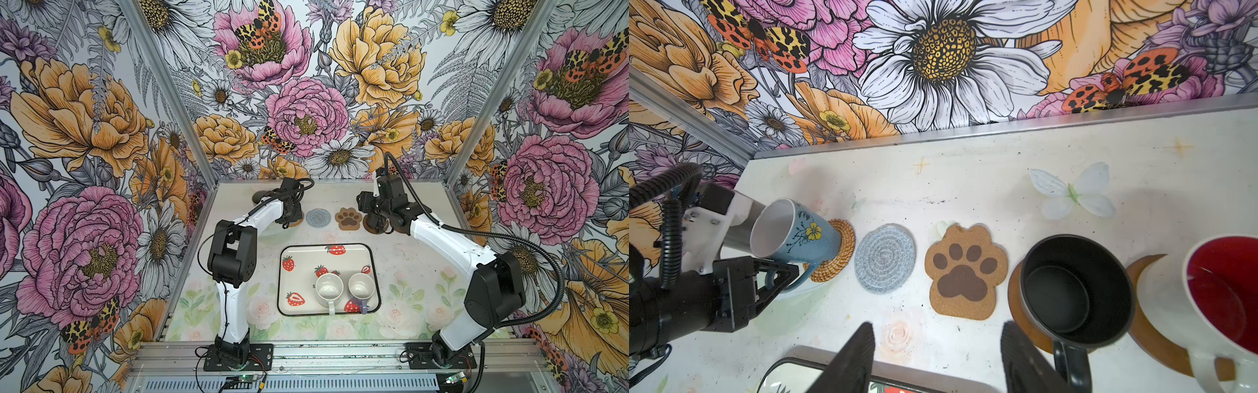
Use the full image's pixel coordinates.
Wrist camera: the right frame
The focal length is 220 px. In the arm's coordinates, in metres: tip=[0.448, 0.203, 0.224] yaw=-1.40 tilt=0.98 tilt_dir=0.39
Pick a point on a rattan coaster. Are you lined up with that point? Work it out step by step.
Rattan coaster: at (840, 251)
Going straight down, the gripper lands at: (987, 330)
Offset right in the image ≈ -0.239 m
Offset up in the image ≈ 0.116 m
Image right, in the arm's axes = (cos(yaw), sin(yaw)) = (cos(-1.40), sin(-1.40)) = (0.170, -0.985)
Image up, in the arm's axes = (-sin(yaw), cos(yaw)) = (0.985, 0.170)
Move = offset right × image right + offset up × image up = -0.239 × (0.170, -0.985) + 0.116 × (0.985, 0.170) = (0.074, 0.255) m
Goal = tip + move = (0.448, 0.203) + (0.074, 0.255) = (0.522, 0.458) m
Length of the move = √(0.074² + 0.255²) = 0.266 m
Lined up (within 0.02 m)? 0.266 ≥ 0.02, so no
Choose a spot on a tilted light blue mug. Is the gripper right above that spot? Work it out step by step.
Tilted light blue mug: at (799, 234)
Going straight down, the gripper lands at: (987, 330)
Offset right in the image ≈ -0.226 m
Offset up in the image ≈ 0.109 m
Image right, in the arm's axes = (cos(yaw), sin(yaw)) = (cos(-1.40), sin(-1.40)) = (0.170, -0.985)
Image up, in the arm's axes = (-sin(yaw), cos(yaw)) = (0.985, 0.170)
Move = offset right × image right + offset up × image up = -0.226 × (0.170, -0.985) + 0.109 × (0.985, 0.170) = (0.069, 0.241) m
Goal = tip + move = (0.448, 0.203) + (0.069, 0.241) = (0.517, 0.444) m
Length of the move = √(0.069² + 0.241²) = 0.251 m
Lined up (within 0.02 m)? 0.251 ≥ 0.02, so no
